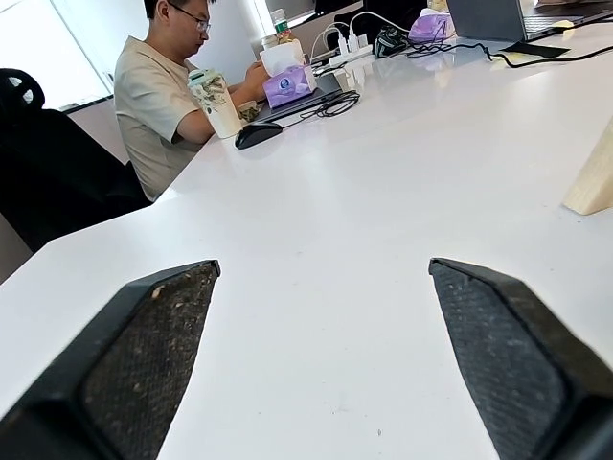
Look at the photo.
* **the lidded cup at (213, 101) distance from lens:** 689mm
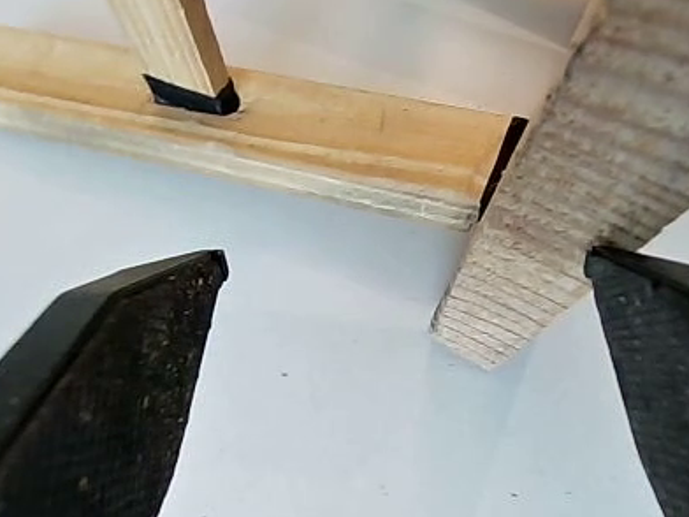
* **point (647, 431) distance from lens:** 76mm
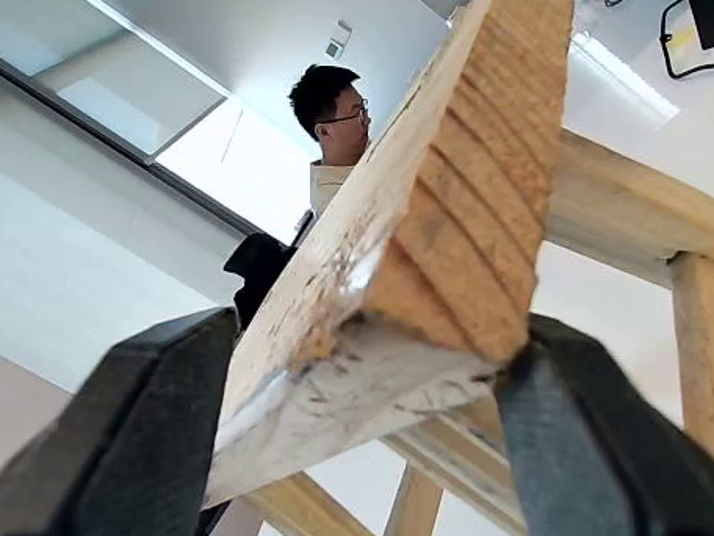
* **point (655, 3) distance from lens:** 643mm
